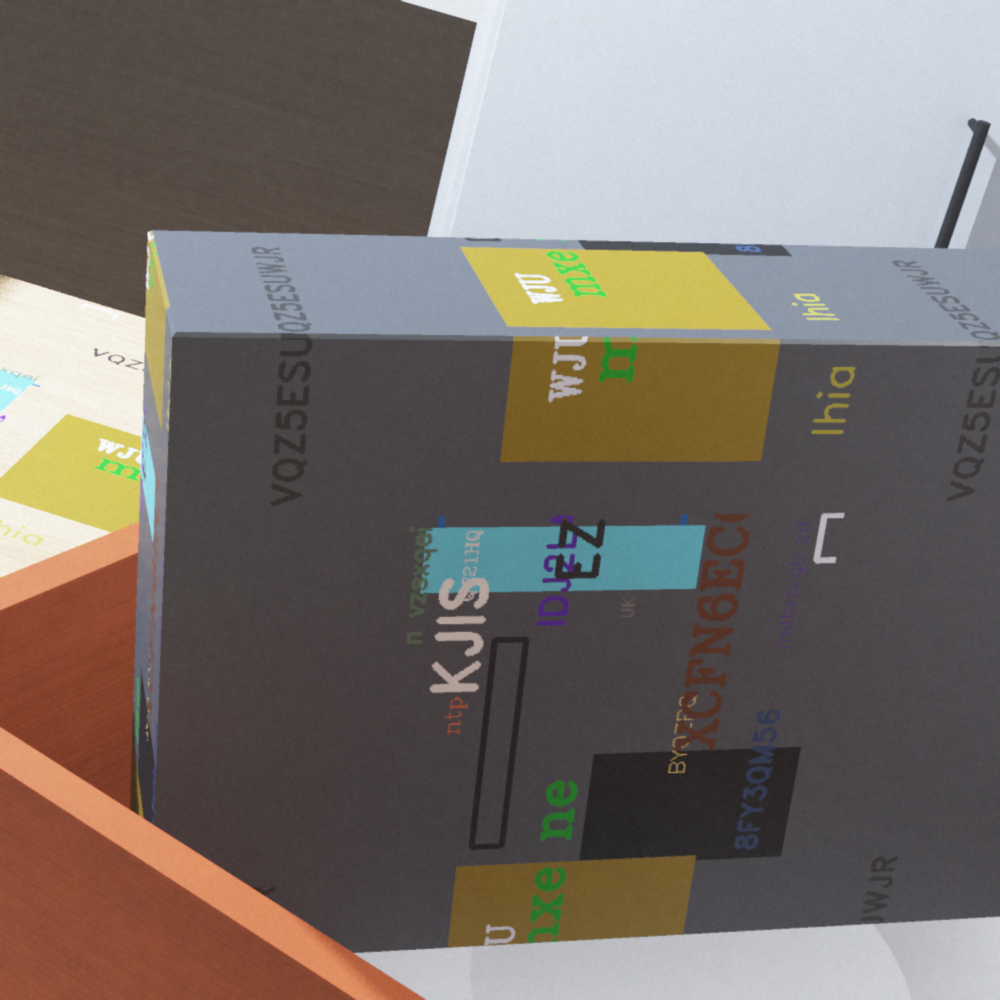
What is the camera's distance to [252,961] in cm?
44.0

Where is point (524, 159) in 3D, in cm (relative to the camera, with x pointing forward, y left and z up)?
(177.7, -2.0, 27.6)

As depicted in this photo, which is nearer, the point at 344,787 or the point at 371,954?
the point at 344,787

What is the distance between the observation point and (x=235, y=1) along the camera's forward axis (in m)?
4.662

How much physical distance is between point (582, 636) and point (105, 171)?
10.528 ft

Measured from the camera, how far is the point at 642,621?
0.485 metres

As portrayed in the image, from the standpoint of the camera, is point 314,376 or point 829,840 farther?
point 829,840

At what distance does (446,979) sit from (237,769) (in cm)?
9.2

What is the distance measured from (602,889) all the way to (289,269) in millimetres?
163

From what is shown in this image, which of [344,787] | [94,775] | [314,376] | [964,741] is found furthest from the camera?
[94,775]

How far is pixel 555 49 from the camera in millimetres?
1737

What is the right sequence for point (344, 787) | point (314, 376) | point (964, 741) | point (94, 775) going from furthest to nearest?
point (94, 775) → point (964, 741) → point (344, 787) → point (314, 376)

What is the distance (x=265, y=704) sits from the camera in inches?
18.64

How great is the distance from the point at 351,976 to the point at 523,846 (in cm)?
8.2

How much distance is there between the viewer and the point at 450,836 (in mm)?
500

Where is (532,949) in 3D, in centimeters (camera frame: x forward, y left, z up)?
(55.0, -0.8, -11.3)

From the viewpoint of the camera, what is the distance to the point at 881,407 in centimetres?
47.4

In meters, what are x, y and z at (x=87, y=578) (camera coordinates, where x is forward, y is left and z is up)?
(0.546, 0.103, -0.020)

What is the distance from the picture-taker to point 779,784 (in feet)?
1.685

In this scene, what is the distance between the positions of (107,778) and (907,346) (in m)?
0.256

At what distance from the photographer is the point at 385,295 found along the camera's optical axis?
18.21 inches

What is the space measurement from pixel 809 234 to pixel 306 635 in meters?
1.398
